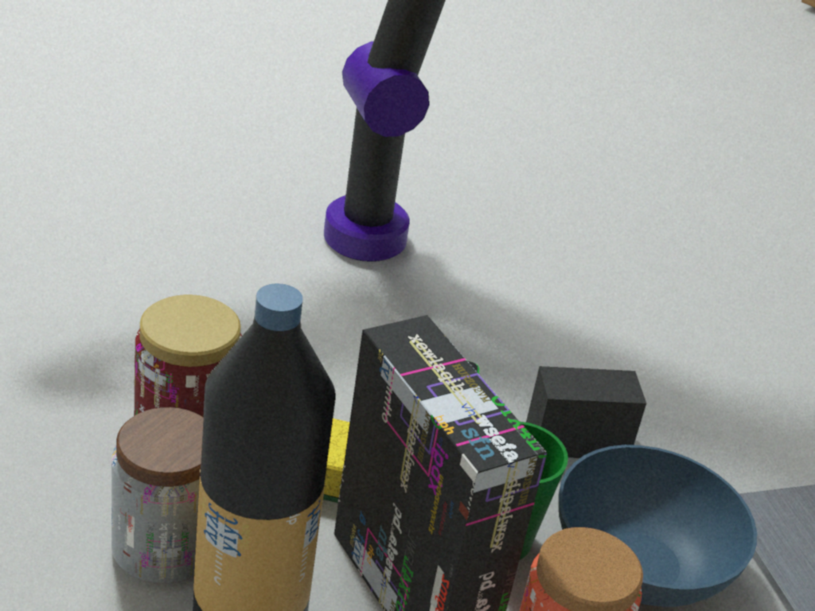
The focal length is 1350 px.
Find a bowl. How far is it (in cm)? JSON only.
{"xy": [663, 519], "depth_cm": 117.8}
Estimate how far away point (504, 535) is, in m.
0.949
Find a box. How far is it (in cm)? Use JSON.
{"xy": [433, 476], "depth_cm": 94.6}
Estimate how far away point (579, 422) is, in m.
1.219
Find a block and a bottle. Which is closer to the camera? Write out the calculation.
Block: at (587, 407), depth ≈ 120.9 cm
Bottle: at (263, 465), depth ≈ 88.5 cm
Comparison: 88.5 < 120.9
Answer: bottle
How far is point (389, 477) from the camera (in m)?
1.009
